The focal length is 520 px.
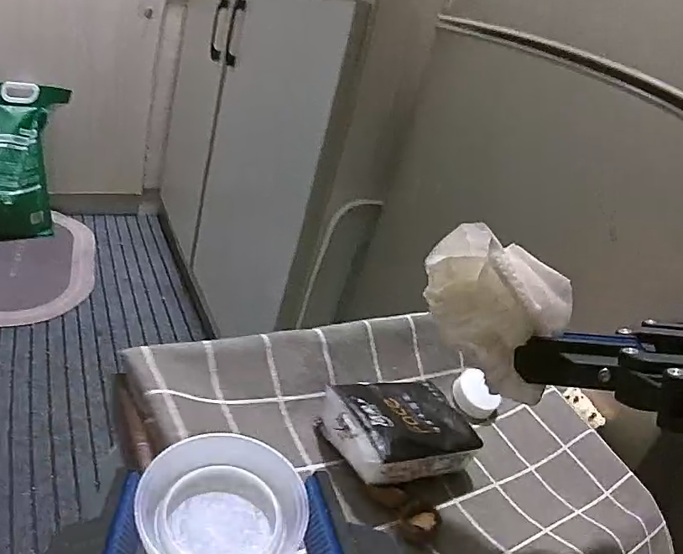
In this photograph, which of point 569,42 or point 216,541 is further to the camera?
point 569,42

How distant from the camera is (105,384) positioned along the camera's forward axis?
0.810 meters

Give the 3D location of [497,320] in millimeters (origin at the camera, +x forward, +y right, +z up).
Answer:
(201, 63, -16)

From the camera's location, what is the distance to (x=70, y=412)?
2.394 feet

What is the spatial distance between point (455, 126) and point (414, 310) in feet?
0.659

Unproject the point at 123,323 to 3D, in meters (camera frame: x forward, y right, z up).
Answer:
(0.974, -0.438, -0.090)

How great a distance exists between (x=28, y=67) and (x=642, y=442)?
140.5 centimetres

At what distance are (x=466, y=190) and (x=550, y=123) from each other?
0.391 feet

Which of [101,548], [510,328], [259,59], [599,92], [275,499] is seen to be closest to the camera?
[101,548]

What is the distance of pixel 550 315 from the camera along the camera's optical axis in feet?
0.638

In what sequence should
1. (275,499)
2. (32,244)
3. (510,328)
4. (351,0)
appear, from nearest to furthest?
1. (275,499)
2. (510,328)
3. (351,0)
4. (32,244)

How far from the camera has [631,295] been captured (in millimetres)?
334

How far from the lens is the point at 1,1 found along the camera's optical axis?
37.11 inches

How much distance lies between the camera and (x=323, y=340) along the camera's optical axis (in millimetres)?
282

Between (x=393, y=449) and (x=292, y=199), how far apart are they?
1.636 feet

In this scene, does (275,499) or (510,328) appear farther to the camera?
(510,328)

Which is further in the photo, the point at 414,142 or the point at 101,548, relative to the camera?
the point at 414,142

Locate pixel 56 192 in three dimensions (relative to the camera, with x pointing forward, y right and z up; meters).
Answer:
(1.273, -0.777, 0.262)

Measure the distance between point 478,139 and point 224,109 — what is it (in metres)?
0.599

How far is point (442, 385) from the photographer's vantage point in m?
0.313

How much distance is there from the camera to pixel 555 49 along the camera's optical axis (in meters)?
0.383

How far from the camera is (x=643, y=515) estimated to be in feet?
0.806

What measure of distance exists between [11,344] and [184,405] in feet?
2.667
